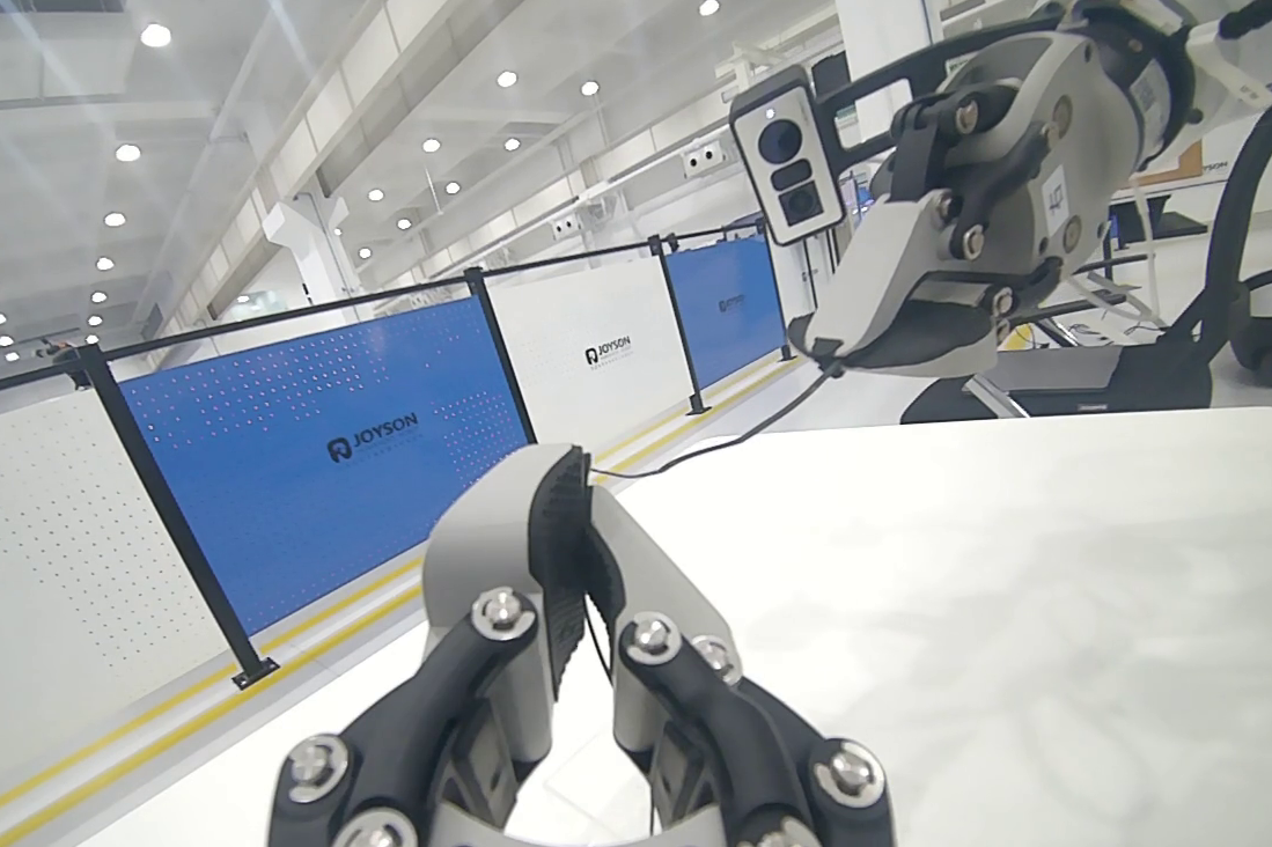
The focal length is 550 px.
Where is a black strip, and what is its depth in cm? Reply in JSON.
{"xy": [89, 359], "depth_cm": 150.7}
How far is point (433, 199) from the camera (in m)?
6.079
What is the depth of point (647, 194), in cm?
586.1
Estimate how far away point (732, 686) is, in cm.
8.3
